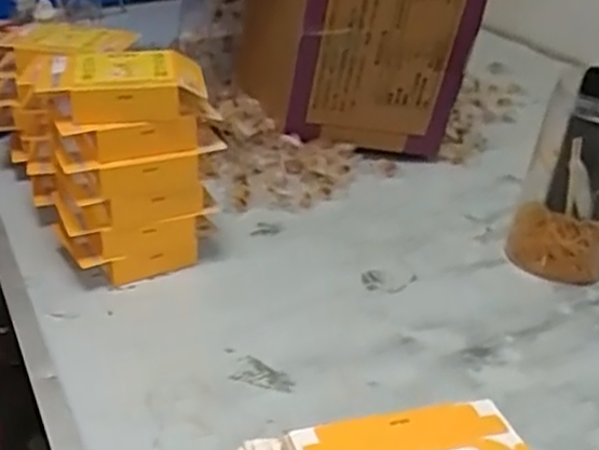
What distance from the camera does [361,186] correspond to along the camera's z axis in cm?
101.9

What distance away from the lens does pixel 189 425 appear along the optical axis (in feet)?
2.00

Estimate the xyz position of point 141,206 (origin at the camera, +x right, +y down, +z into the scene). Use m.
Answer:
(-0.165, -0.019, 0.751)

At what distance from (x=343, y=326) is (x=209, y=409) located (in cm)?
18.4

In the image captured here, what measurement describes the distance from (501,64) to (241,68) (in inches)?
22.77

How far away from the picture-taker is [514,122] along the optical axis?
1.27 m

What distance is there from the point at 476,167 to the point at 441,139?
6.2 cm

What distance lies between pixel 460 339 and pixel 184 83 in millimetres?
371

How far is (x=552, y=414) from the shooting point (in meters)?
0.67

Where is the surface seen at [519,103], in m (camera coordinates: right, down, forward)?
(0.351, -0.192, 1.318)

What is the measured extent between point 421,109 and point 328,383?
509 mm

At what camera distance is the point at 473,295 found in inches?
32.24

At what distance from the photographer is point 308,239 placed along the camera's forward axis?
2.976 ft

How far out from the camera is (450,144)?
113.0cm

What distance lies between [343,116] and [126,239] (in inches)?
15.91

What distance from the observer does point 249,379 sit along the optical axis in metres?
0.67

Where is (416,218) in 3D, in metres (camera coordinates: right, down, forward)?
(0.140, -0.004, 0.958)

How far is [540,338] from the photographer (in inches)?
30.09
